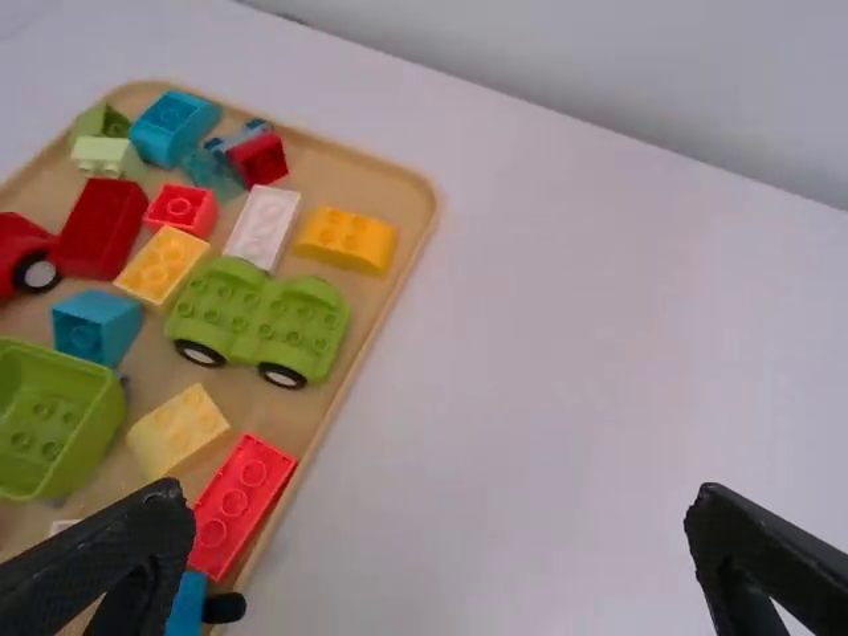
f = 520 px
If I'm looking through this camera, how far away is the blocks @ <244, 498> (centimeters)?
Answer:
Somewhere near 25.6 cm.
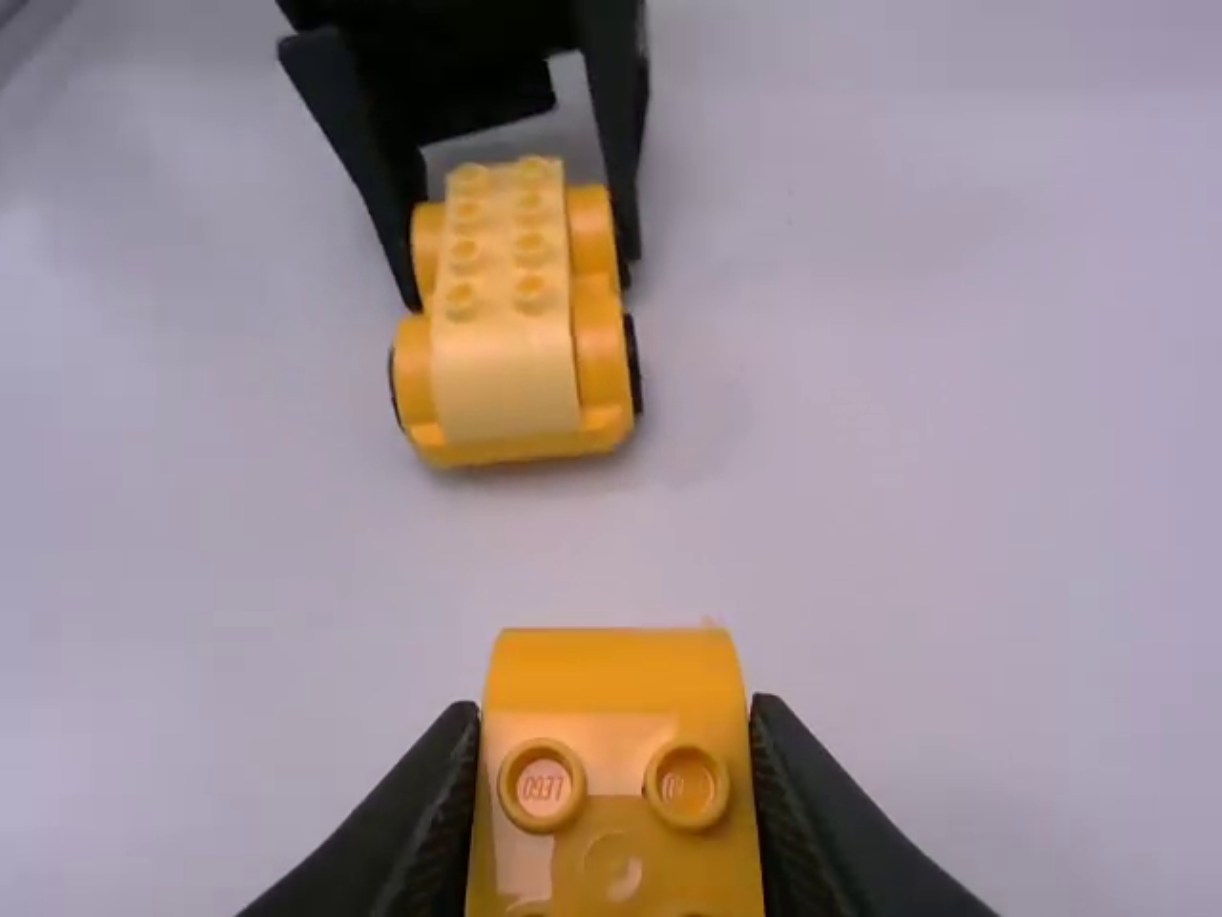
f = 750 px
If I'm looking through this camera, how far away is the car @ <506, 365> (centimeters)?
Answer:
Somewhere near 17.4 cm.
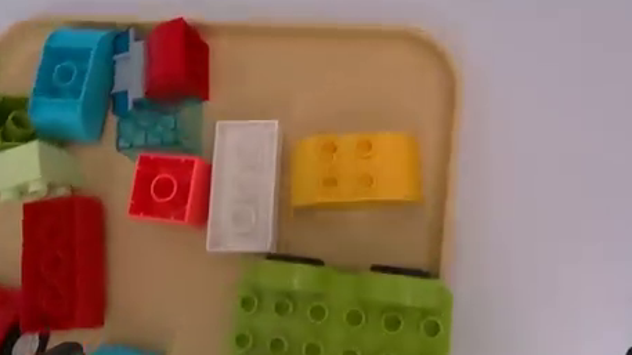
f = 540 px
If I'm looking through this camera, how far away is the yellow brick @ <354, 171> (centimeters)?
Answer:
Somewhere near 24.4 cm.
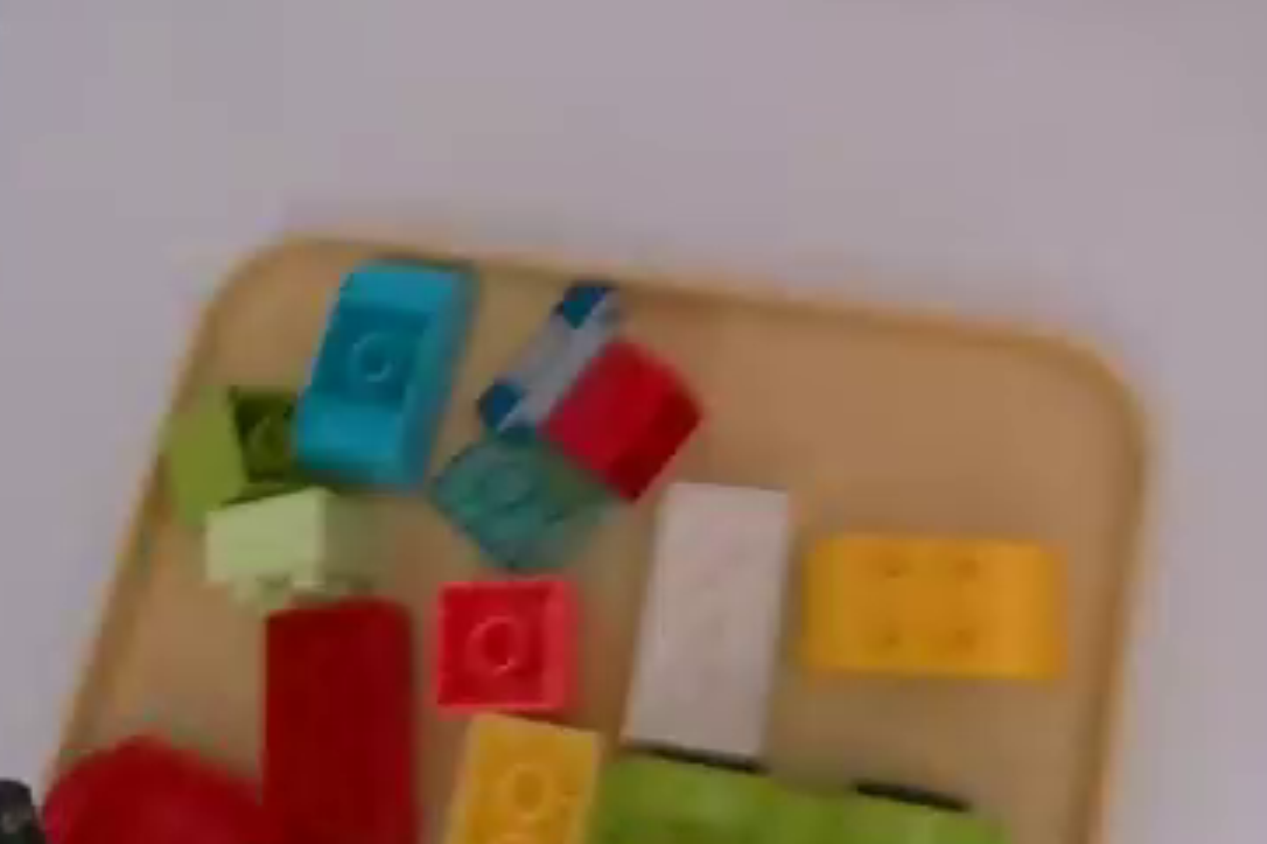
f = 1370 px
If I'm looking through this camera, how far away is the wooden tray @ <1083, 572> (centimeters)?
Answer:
Somewhere near 33.3 cm.
